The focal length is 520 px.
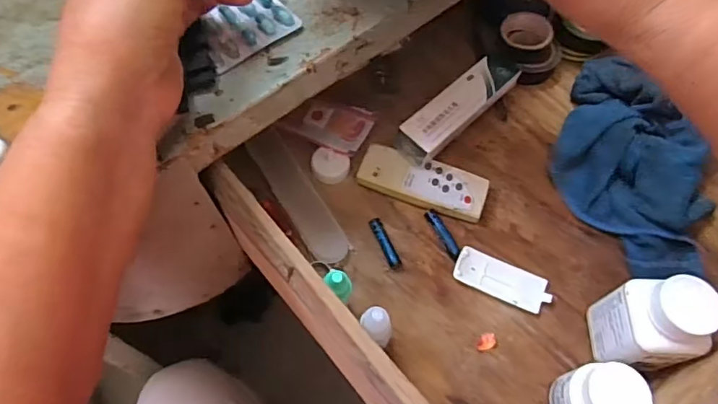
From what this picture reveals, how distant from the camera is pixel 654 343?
0.307 m

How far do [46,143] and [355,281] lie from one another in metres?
0.232

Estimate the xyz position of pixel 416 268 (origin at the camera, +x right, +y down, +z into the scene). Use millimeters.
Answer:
(44, 51, 396)

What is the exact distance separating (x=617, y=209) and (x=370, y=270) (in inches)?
7.88

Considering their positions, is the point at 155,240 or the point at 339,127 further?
the point at 339,127

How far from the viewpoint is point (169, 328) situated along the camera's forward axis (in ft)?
3.233

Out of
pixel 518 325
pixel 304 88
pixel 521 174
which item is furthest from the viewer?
pixel 521 174

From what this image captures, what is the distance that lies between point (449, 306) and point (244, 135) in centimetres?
19.4

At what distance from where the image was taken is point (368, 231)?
0.409 m

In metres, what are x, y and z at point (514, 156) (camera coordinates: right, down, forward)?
(0.133, -0.039, 0.444)

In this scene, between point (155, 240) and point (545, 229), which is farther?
point (545, 229)

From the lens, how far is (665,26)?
9.37 inches

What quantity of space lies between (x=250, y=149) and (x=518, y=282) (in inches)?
9.35

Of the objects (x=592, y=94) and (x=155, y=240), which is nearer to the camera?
(x=155, y=240)

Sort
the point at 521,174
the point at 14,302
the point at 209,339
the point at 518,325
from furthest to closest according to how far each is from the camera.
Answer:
the point at 209,339 > the point at 521,174 > the point at 518,325 > the point at 14,302

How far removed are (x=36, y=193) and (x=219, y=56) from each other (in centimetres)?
14.4

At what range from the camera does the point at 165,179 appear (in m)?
0.299

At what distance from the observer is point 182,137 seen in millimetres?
298

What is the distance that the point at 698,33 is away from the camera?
235mm

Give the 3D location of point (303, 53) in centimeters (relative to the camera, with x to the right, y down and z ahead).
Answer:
(-3.5, -9.4, 32.7)

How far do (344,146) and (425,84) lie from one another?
10.2 cm

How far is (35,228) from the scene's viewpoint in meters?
0.226

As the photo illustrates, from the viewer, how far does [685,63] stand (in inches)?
9.60
